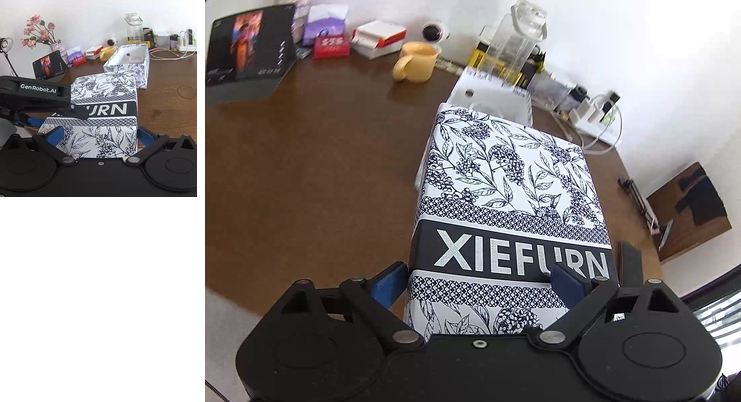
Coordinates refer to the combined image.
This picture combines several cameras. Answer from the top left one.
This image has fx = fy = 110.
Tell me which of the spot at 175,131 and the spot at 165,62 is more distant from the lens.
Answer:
spot at 165,62
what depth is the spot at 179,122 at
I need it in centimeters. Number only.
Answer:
24.3
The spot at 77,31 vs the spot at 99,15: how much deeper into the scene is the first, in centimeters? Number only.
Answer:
14.9
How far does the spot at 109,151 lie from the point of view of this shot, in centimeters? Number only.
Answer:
11.2
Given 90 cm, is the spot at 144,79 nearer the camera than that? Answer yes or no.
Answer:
Yes.
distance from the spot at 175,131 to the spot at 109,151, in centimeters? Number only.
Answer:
22.2
